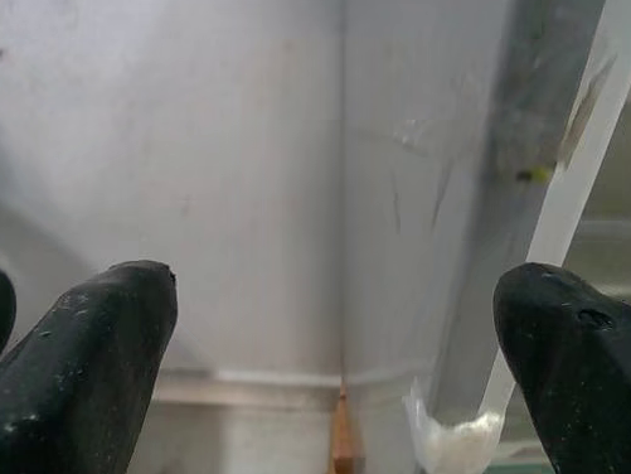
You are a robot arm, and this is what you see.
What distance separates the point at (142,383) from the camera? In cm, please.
Roughly 8.2cm.
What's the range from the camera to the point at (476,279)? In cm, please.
Roughly 15.6cm.
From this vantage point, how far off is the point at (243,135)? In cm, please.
Roughly 63.1cm.
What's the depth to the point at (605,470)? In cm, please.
Roughly 6.9cm.
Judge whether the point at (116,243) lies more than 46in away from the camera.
No.
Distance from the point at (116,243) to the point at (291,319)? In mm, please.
Roughly 293mm.
